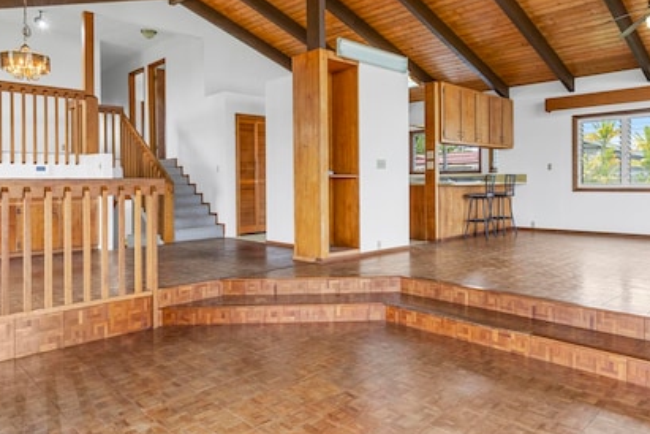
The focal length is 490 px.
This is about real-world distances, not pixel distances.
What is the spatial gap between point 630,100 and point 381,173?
14.7 ft

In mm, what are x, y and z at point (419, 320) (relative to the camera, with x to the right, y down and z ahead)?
(831, 887, 4255)

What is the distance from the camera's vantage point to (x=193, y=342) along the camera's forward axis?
416 centimetres

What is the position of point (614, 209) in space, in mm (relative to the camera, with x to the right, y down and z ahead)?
(5001, -116, 8015)

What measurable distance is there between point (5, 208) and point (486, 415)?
139 inches

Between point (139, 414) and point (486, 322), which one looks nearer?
point (139, 414)

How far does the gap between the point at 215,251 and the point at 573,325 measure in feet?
16.2

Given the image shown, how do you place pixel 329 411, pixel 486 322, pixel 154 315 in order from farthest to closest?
pixel 154 315 > pixel 486 322 > pixel 329 411

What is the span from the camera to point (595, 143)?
8221 millimetres

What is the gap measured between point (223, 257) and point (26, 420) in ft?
12.2

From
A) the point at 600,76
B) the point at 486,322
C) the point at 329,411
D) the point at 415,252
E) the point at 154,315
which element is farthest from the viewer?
the point at 600,76

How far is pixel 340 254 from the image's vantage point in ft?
20.3

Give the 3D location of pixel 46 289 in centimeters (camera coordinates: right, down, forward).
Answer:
(-209, 53, 407)

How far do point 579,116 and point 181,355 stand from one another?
7.71 meters

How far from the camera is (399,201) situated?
6.87 meters

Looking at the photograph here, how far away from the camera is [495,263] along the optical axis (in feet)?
18.2

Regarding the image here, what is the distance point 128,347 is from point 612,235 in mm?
7536

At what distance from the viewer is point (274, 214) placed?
301 inches

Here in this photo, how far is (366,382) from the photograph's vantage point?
3195 millimetres

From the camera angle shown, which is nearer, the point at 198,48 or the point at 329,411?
the point at 329,411

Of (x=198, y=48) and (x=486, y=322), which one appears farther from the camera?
(x=198, y=48)

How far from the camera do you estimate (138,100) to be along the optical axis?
11.2m

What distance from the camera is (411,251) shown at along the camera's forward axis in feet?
22.1
